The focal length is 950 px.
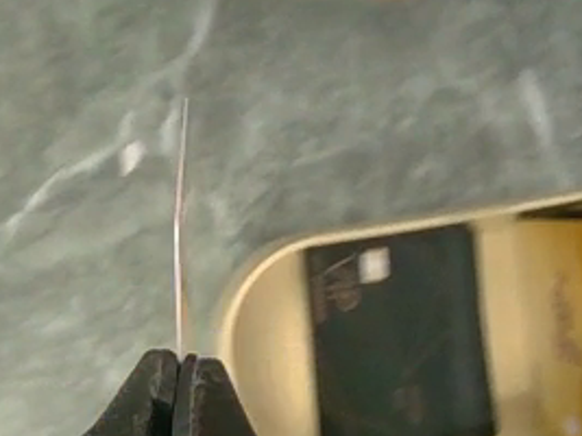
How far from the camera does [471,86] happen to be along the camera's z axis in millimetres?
372

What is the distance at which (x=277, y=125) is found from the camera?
13.97 inches

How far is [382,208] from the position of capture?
365 mm

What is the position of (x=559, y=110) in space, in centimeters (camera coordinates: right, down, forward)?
(10.4, -4.2, 38.0)

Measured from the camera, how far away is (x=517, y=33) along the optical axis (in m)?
0.375

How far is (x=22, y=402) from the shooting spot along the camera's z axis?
0.336m

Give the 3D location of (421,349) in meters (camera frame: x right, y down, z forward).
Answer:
(0.049, 0.050, 0.362)

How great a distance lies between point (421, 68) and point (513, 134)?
4.5cm

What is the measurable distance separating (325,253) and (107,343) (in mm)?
87

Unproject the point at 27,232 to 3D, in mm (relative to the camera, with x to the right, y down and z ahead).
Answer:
(-95, 5, 335)

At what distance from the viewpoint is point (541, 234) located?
13.93 inches

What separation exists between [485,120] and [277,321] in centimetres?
11.2

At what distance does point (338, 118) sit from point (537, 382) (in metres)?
0.126

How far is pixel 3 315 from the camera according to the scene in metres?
0.333

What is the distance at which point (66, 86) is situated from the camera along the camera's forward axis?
1.105ft

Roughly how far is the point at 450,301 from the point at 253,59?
11.7 cm

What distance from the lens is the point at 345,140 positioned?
0.361 metres
